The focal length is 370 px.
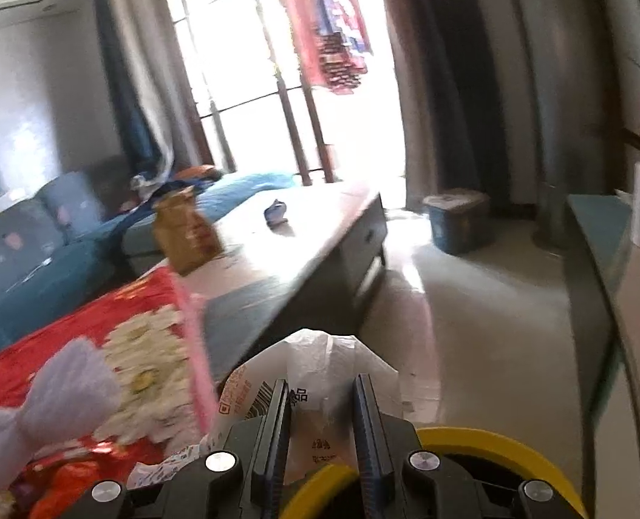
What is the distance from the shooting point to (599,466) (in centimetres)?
45.4

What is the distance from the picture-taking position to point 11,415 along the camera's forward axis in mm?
154

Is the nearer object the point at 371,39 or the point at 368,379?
the point at 368,379

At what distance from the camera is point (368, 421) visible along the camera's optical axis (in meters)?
0.092

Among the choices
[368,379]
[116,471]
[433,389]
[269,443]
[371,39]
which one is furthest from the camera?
[371,39]

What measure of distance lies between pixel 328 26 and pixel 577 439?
9.114 feet

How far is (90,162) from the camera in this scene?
115.77 inches

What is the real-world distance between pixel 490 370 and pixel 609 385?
54.0 cm

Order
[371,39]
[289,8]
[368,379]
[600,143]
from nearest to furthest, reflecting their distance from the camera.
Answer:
1. [368,379]
2. [600,143]
3. [289,8]
4. [371,39]

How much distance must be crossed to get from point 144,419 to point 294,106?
2.410 m

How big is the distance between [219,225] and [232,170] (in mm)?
1410

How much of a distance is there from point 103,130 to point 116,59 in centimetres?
91.5

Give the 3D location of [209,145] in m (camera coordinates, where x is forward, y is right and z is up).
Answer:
(2.792, -0.866, 0.921)

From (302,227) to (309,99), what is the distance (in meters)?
1.444

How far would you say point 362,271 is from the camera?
1.374 metres

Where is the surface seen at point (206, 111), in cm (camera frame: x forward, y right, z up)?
(267.4, -87.2, 117.5)

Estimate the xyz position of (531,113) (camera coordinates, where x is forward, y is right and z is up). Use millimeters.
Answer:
(1472, 986, 720)

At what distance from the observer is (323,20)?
2.346 meters

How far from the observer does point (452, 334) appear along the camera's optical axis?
1.227 meters

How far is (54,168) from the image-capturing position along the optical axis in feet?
8.629

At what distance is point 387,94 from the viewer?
2.587 metres

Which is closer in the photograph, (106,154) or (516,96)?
(516,96)

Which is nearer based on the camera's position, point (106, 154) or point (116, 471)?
point (116, 471)
